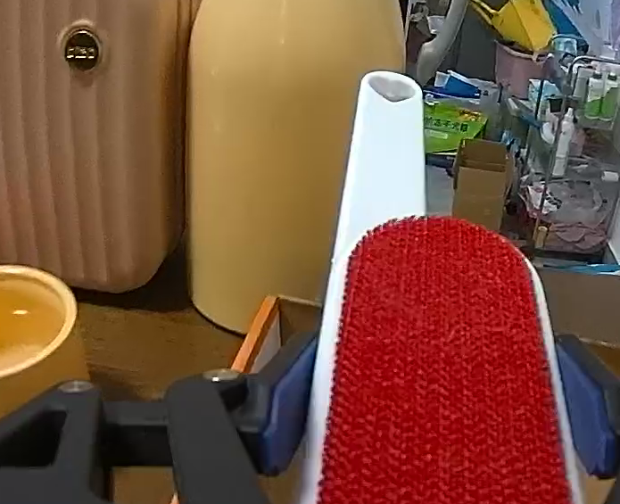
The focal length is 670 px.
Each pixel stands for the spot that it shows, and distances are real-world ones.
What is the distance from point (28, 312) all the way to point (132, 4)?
181mm

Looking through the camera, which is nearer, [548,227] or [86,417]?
[86,417]

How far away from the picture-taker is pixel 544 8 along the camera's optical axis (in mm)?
2323

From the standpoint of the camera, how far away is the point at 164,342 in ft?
1.409

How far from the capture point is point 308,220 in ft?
1.331

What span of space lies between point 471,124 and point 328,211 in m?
2.325

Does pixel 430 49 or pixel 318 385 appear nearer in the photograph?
pixel 318 385

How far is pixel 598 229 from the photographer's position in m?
2.027

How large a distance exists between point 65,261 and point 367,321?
0.352 metres

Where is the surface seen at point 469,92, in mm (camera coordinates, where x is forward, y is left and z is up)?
(2732, -673, 681)

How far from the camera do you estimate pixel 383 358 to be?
12.6 cm

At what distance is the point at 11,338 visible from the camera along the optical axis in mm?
357

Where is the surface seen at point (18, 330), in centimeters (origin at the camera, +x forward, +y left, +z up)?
(35.6, 16.9, -4.7)

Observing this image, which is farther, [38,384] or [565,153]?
[565,153]

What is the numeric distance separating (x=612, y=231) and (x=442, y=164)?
826mm

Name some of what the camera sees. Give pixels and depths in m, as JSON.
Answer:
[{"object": "yellow thermos jug", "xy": [301, 88], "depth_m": 0.368}, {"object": "lint brush", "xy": [444, 374], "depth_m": 0.120}, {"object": "brown table", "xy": [132, 347], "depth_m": 0.422}]

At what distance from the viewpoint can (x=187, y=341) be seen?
43.3 centimetres

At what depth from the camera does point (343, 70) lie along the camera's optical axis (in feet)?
1.213
